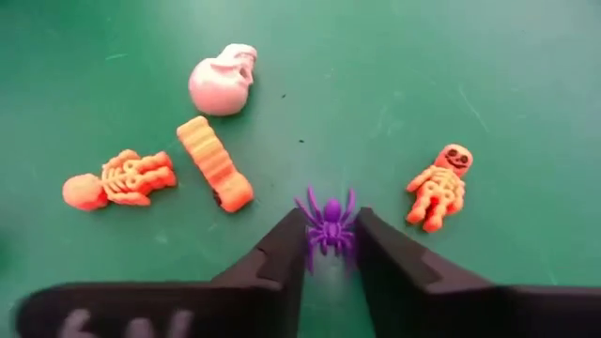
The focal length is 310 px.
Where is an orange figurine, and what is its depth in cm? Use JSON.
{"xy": [439, 184], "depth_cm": 11.0}
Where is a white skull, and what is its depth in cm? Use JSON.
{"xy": [220, 81], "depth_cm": 11.4}
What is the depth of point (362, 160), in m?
0.12
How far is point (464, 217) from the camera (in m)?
0.11
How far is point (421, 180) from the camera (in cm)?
11.2
